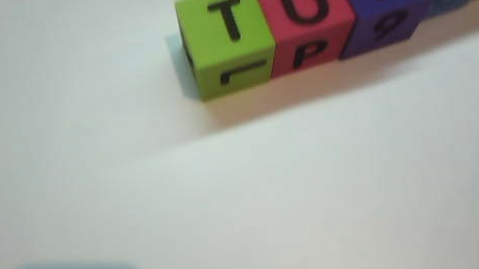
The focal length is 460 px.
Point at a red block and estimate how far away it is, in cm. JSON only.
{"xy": [302, 0], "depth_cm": 28.4}
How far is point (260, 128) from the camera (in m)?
0.312
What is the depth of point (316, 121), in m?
0.311
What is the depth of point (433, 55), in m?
0.321
